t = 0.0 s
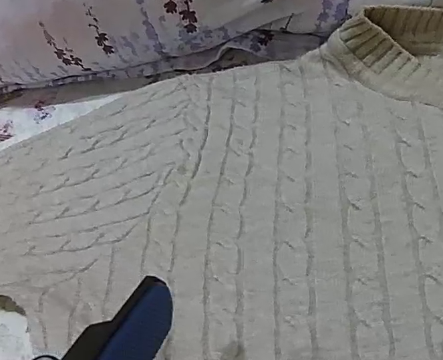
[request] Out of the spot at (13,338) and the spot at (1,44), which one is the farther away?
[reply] the spot at (1,44)
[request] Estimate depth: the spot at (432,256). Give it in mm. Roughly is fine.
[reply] 146 mm
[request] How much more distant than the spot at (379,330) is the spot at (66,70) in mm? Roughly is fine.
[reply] 161 mm
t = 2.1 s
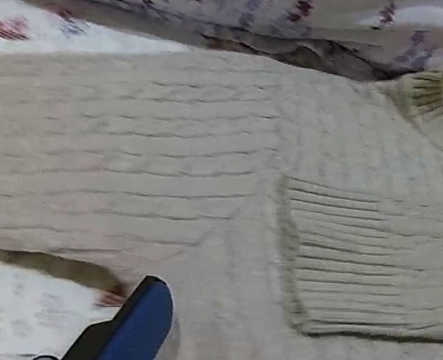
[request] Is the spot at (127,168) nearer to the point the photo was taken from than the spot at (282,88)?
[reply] yes
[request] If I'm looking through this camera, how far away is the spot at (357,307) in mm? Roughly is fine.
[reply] 165 mm
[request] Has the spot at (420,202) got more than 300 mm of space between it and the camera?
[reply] no
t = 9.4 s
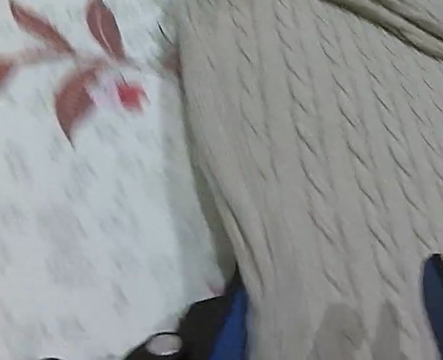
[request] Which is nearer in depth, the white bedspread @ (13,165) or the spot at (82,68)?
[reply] the white bedspread @ (13,165)
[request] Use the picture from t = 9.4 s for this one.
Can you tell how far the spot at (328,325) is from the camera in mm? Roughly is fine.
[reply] 120 mm
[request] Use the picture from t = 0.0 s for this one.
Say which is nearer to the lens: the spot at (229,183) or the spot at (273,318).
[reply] the spot at (273,318)
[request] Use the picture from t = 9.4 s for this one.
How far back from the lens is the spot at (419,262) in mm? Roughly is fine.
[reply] 148 mm
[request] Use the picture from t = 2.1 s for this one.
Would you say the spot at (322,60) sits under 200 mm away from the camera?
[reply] no
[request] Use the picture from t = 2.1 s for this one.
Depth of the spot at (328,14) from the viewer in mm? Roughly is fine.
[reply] 233 mm
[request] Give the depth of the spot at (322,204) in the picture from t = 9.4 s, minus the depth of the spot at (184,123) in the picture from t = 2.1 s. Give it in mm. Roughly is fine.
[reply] -65 mm
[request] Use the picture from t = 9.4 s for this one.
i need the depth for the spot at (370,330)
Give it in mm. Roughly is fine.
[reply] 125 mm
